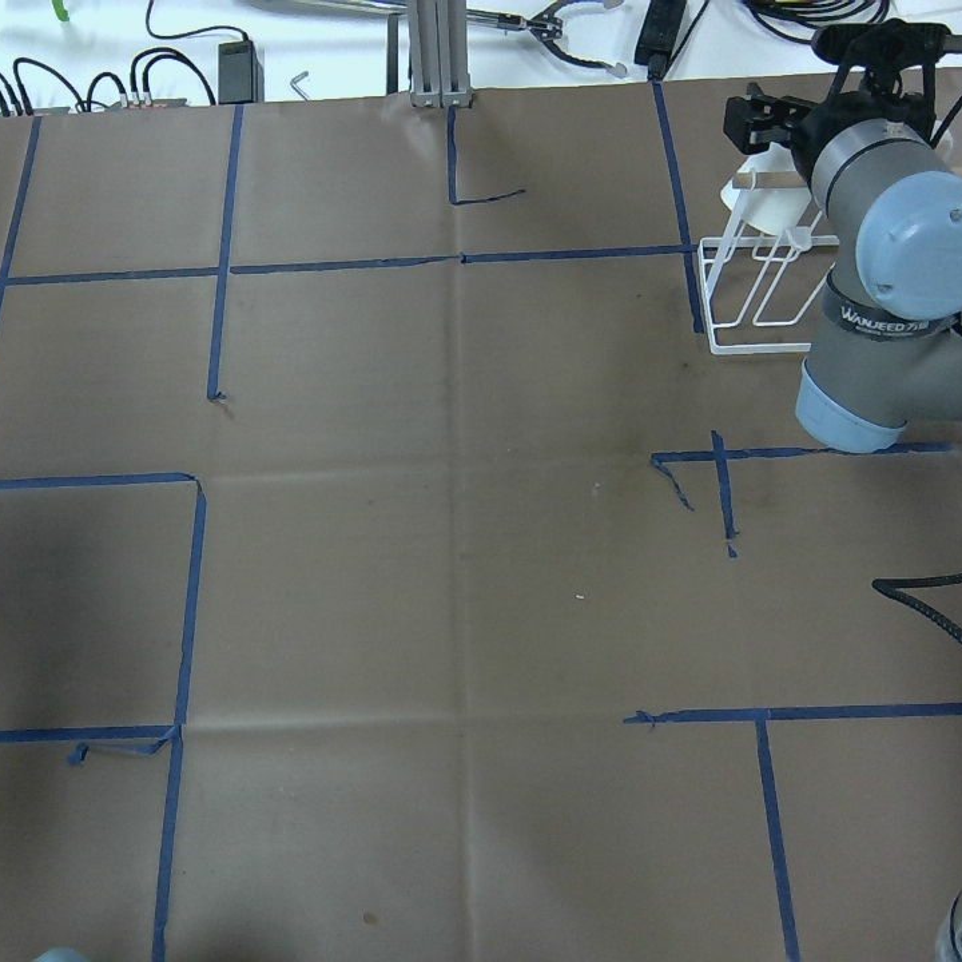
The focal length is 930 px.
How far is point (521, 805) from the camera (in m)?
0.752
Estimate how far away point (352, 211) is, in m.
1.016
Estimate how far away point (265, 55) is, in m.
1.231
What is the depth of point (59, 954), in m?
0.541
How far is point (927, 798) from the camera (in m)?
0.742
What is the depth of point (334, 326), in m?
0.955
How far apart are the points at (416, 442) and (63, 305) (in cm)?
41.4
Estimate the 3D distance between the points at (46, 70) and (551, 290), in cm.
77.7
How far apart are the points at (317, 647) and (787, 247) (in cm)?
53.2
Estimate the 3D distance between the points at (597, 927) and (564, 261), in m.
0.629
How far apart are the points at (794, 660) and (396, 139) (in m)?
0.691
